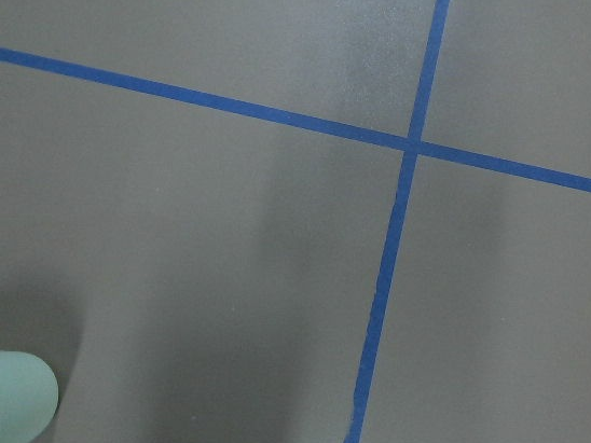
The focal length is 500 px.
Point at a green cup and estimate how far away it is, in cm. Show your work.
Pixel: (27, 379)
Endpoints: (29, 355), (29, 442)
Size in pixels = 442 - 355 = 87 px
Physical size ≈ 5.2 cm
Depth = focal length × physical size / size in pixels = 500 × 5.2 / 87 = 29.9 cm
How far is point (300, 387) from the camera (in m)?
0.34
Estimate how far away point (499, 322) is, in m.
0.35
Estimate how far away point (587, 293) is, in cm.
35.8
